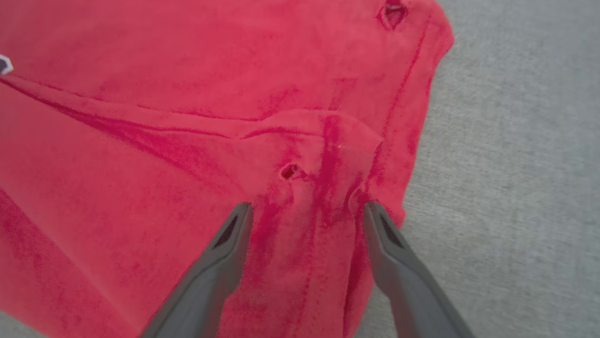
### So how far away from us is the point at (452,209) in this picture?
12.1 cm.

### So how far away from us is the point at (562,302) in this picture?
11.1 cm.

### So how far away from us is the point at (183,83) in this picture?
13.5 cm.

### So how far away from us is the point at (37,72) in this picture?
14.0 cm.

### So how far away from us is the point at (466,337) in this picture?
5.7 cm.

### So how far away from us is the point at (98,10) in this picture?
14.8 cm.

